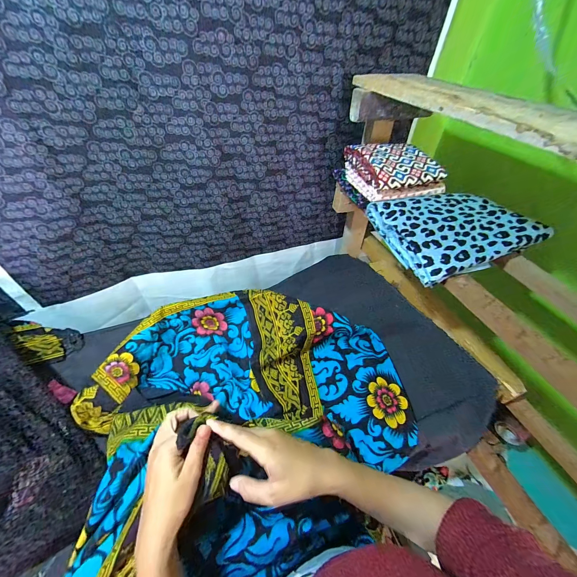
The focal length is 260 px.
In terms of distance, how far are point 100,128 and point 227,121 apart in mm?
247

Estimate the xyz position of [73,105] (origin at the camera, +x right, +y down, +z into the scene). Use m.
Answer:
(-0.390, -0.332, 0.471)

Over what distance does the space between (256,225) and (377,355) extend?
1.591 ft

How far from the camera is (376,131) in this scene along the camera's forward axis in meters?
0.62

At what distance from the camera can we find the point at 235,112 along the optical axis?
55.9 cm

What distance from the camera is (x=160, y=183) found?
0.60 meters

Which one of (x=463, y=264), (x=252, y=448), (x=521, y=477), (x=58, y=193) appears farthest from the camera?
(x=521, y=477)

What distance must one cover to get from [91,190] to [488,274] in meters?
0.86

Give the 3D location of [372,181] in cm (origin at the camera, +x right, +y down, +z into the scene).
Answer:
(17.2, -21.9, 53.3)

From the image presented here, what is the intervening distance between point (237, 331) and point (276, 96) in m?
0.53

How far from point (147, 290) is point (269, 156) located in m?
0.54

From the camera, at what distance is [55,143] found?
496 millimetres

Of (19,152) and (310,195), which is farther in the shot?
(310,195)

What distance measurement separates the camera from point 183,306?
0.58m

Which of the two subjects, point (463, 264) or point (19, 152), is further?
point (19, 152)

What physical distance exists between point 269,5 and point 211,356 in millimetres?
676

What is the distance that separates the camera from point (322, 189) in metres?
0.77

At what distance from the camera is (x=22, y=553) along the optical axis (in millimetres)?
323

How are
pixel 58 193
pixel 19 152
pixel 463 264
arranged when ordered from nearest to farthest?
pixel 463 264
pixel 19 152
pixel 58 193

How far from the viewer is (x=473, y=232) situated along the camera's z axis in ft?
1.59

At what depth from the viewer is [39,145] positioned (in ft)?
1.60

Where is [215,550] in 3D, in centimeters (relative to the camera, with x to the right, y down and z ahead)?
(-9.3, 33.4, 33.1)

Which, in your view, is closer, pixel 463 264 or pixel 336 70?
pixel 463 264
